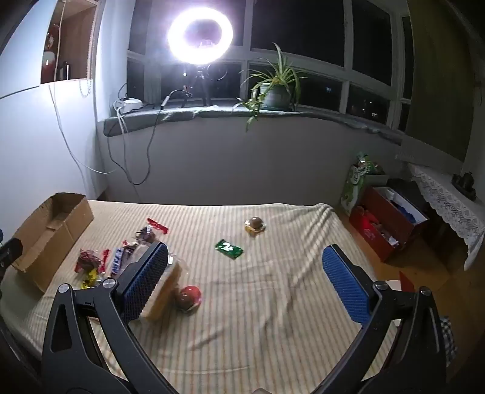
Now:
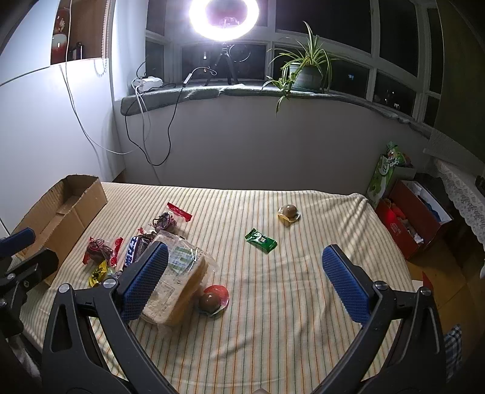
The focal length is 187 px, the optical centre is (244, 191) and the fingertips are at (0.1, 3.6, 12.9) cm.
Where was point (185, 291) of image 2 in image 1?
[163, 290]
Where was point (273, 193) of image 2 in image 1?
[241, 208]
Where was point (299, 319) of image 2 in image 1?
[264, 314]
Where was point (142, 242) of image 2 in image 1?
[127, 252]
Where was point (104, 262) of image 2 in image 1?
[94, 270]
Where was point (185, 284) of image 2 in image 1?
[163, 284]
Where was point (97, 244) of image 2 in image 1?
[87, 254]
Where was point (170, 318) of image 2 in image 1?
[151, 313]
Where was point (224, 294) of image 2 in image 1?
[197, 293]
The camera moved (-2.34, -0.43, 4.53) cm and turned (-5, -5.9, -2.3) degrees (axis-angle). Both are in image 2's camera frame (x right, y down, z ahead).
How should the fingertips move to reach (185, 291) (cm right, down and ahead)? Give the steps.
Same point in image 1: (163, 290)
Lens distortion: too large to triangulate
Estimated depth ≈ 17.6 cm
Right of the camera ≈ -6.3 cm
Down from the camera ≈ 10.9 cm
From the fingertips = (right, down, depth) - fingertips = (-6.3, 10.9, 17.6) - (0.1, 3.6, 12.9) = (-6.4, 7.3, 4.7) cm
Between the fingers? no
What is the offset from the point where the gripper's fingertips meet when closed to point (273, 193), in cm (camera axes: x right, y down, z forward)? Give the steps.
Same point in image 1: (241, 208)
Lens distortion: small
Without the rotation = (241, 208) rotated by (5, 5.9, 2.3) degrees = (260, 192)
Parallax in x = 260 - 273 = -13 px
Pixels from centre = 260 - 244 = 16 px
Depth = (focal length · move right - pixels from centre · move ahead) / parallax = (187 · (-2.34) - 16 · 4.53) / (-13) = (-437.58 - 72.48) / (-13) = -510.06 / (-13) = 39.2 cm
Right of the camera = (x - centre x) · depth / focal length = (273 - 244) · 39.2 / 187 = 6.1 cm
Down from the camera = (y - centre y) · depth / focal length = (193 - 191) · 39.2 / 187 = 0.4 cm
From the fingertips = (right, down, depth) - fingertips = (6.1, 0.4, 39.2) - (0.1, 3.6, 12.9) = (6.0, -3.2, 26.3) cm
Between the fingers? no
